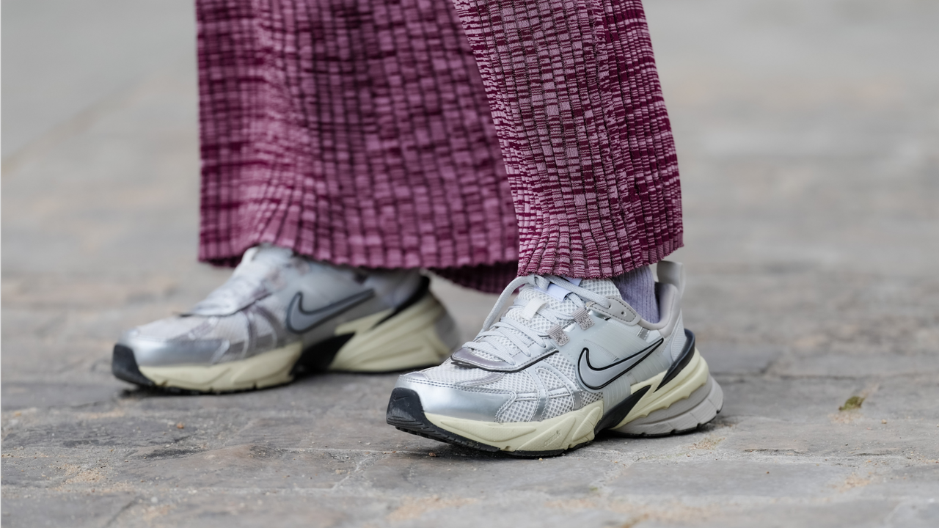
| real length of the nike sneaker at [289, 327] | 0.9 feet. |
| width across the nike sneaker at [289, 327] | 0.3 feet. |
